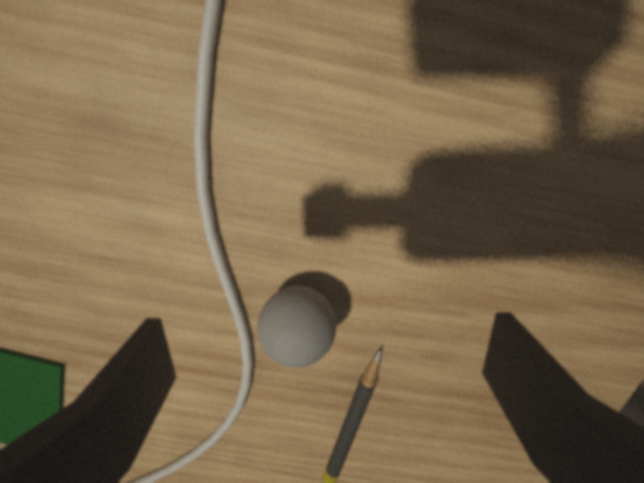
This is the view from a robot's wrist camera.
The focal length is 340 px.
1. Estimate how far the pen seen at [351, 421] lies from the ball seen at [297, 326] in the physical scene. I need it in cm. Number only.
9.8
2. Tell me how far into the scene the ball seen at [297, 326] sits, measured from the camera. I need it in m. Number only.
0.153
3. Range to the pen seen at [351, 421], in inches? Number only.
8.3
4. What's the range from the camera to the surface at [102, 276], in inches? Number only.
7.3
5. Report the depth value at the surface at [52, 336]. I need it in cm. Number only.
20.3
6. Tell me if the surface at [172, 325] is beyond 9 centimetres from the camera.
yep
